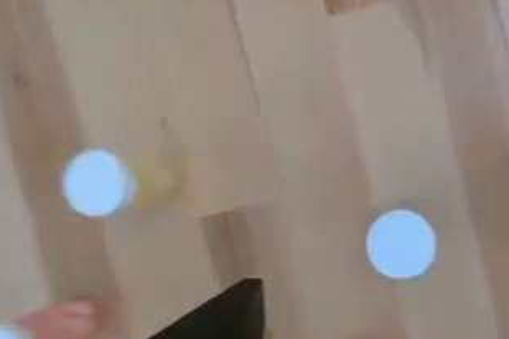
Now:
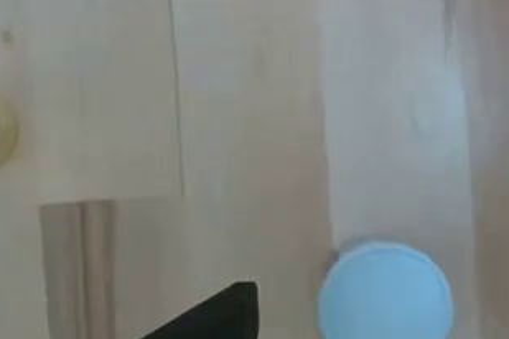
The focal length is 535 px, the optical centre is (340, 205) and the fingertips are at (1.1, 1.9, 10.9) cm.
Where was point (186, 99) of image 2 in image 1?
[273, 140]
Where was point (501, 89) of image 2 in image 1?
[468, 95]
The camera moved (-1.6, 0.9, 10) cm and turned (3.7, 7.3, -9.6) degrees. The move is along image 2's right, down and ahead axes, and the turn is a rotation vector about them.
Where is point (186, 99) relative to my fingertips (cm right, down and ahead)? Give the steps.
Match in image 1: (273, 140)
Lens distortion: small
Without the rotation = (273, 140) rotated by (-3.7, -7.3, 9.6) degrees = (212, 157)
Disparity in y = 157 - 99 = 58 px
Pixels from centre = 157 - 205 = -48 px
Depth = (focal length * move down - pixels from centre * move ahead) / disparity = (535 * 0.9 - (-48) * 10) / 58 = (481.5 - (-480)) / 58 = 961.5 / 58 = 16.6 cm
Right of the camera = (x - centre x) * depth / focal length = (186 - 340) * 16.6 / 535 = -4.8 cm
Down from the camera = (y - centre y) * depth / focal length = (99 - 205) * 16.6 / 535 = -3.3 cm
Offset = (right, down, depth) - fingertips = (-4.8, -3.3, 16.6) - (1.1, 1.9, 10.9) = (-5.9, -5.2, 5.7) cm
Would closing now pinch that exact spot? no
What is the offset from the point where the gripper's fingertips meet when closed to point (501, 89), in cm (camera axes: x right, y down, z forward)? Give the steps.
Match in image 1: (468, 95)
Lens distortion: small
Without the rotation = (468, 95) rotated by (-3.7, -7.3, 9.6) degrees = (410, 149)
Disparity in x = 410 - 501 = -91 px
Pixels from centre = 410 - 340 = 70 px
Depth = (focal length * move right - pixels from centre * move ahead) / disparity = (535 * (-1.6) - 70 * 10) / (-91) = (-856 - 700) / (-91) = -1556 / (-91) = 17.1 cm
Right of the camera = (x - centre x) * depth / focal length = (501 - 340) * 17.1 / 535 = 5.1 cm
Down from the camera = (y - centre y) * depth / focal length = (89 - 205) * 17.1 / 535 = -3.7 cm
Offset = (right, down, depth) - fingertips = (5.1, -3.7, 17.1) - (1.1, 1.9, 10.9) = (4.0, -5.6, 6.2) cm
Would closing now pinch that exact spot? no
